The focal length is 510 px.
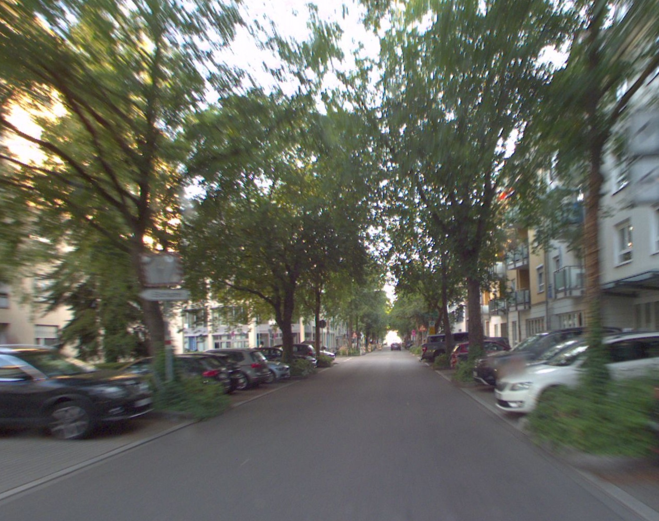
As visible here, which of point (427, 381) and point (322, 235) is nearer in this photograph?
point (427, 381)

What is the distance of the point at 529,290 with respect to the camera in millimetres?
31612

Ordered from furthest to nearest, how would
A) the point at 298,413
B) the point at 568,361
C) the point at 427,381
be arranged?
the point at 427,381
the point at 298,413
the point at 568,361

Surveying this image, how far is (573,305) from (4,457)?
23073mm

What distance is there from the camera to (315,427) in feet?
30.2

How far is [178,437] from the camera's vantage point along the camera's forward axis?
919cm

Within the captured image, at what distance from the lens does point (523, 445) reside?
22.5 feet

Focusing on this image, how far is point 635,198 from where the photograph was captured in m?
5.70

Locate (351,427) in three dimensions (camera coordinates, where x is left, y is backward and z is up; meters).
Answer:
(-0.43, -8.89, -2.98)

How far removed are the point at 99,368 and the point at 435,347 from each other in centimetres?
2405

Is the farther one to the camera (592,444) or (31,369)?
(31,369)

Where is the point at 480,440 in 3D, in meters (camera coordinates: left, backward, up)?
(-2.33, -7.29, -2.71)

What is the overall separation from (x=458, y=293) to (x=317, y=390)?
2175 cm

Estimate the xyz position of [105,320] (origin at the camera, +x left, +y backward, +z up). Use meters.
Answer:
(9.85, -23.93, -2.78)

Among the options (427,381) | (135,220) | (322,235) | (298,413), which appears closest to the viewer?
(298,413)

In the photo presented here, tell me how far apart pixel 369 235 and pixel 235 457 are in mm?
15452

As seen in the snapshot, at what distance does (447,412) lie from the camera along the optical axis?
416 inches

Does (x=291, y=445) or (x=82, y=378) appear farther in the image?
(x=82, y=378)

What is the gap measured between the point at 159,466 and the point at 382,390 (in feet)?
33.1

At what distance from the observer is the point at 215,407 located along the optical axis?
12.2 m

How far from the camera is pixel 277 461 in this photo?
6.43 meters

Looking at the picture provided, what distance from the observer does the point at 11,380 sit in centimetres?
961

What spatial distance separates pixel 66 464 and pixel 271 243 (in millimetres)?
14134
